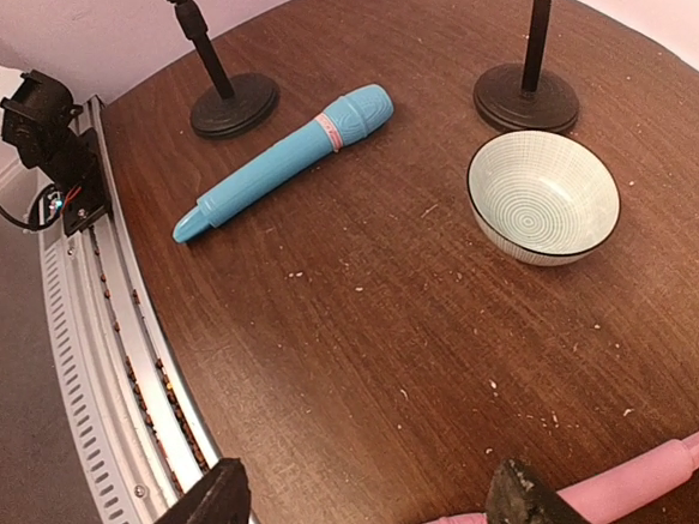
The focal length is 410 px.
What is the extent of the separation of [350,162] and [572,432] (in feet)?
0.953

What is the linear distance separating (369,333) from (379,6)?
0.490 meters

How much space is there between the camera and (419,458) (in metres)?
0.239

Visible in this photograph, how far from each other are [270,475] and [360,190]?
9.49 inches

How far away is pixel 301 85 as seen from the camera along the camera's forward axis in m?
0.446

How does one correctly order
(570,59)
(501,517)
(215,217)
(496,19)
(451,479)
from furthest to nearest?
(496,19) > (570,59) > (215,217) > (451,479) > (501,517)

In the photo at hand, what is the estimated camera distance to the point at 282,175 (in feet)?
1.157

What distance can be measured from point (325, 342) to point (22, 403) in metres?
0.327

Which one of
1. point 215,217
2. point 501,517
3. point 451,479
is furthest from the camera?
point 215,217

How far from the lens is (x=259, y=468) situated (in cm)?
25.3

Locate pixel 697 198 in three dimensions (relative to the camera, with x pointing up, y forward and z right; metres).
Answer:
(0.061, 0.284, 0.330)

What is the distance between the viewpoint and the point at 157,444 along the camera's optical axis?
0.905ft

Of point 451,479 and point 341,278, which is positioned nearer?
point 451,479

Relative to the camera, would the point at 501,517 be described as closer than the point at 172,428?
Yes

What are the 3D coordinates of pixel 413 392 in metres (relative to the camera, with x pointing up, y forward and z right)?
(-0.088, 0.261, 0.042)

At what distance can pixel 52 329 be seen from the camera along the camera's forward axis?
340 mm

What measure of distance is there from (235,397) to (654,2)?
707 millimetres

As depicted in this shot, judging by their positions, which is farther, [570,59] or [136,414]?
[570,59]

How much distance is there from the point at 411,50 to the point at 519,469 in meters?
0.479

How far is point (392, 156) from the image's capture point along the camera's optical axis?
365 mm

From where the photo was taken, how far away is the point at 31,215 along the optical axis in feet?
1.443

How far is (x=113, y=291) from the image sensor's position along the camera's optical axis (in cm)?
35.0

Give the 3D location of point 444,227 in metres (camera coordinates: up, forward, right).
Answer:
(0.028, 0.319, 0.076)
